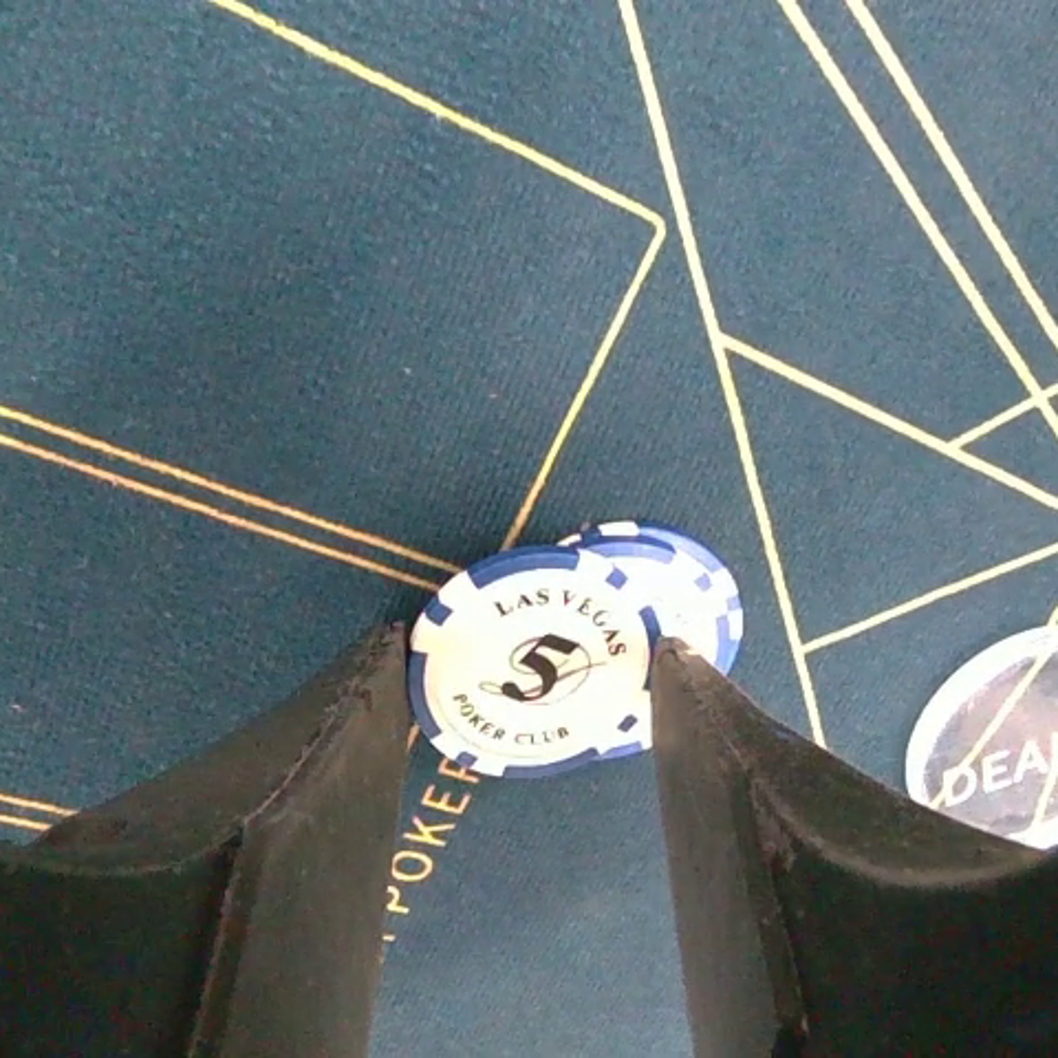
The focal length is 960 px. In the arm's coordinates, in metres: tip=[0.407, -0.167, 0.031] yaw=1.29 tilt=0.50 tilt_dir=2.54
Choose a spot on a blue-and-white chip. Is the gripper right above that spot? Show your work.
Blue-and-white chip: at (536, 627)
Going straight down, the gripper lands at: (527, 651)
Gap right in the picture ≈ 0.001 m
Gap up in the picture ≈ 0.006 m
Picture right, in the arm's axes = (cos(yaw), sin(yaw)) = (cos(1.29), sin(1.29)) = (0.277, 0.961)
Picture up, in the arm's axes = (-sin(yaw), cos(yaw)) = (-0.961, 0.277)
Move = gap right * picture right + gap up * picture up = 0.001 * (0.277, 0.961) + 0.006 * (-0.961, 0.277) = (-0.005, 0.003) m
Target = tip + move = (0.407, -0.167) + (-0.005, 0.003) = (0.402, -0.164) m
Distance to move = sqrt((-0.005)^2 + 0.003^2) = 0.006 m
Lined up (within 0.02 m)? 0.006 < 0.02, so yes
